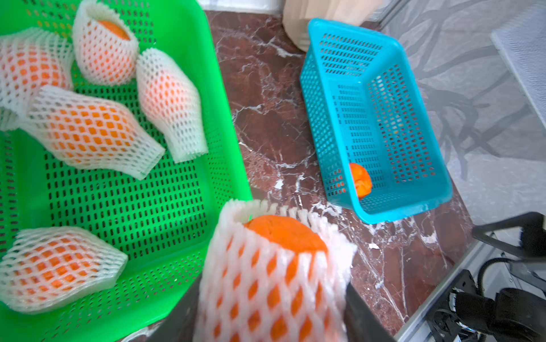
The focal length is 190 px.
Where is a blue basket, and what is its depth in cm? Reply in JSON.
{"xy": [366, 112], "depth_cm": 49.6}
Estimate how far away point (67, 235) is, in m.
0.192
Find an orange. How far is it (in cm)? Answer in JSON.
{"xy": [361, 177], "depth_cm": 34.0}
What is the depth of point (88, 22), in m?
0.213
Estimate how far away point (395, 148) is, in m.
0.458
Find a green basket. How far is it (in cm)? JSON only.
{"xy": [154, 216], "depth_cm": 26.6}
